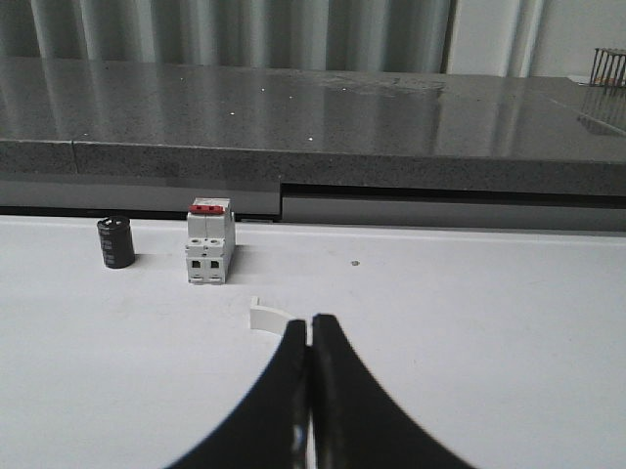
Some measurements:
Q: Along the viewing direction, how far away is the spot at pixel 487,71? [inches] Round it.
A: 42
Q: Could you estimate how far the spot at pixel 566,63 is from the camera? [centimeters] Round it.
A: 107
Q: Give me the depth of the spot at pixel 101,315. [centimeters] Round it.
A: 42
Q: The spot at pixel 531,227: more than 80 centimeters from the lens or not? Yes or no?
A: no
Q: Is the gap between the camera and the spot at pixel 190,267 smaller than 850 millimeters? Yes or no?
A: yes
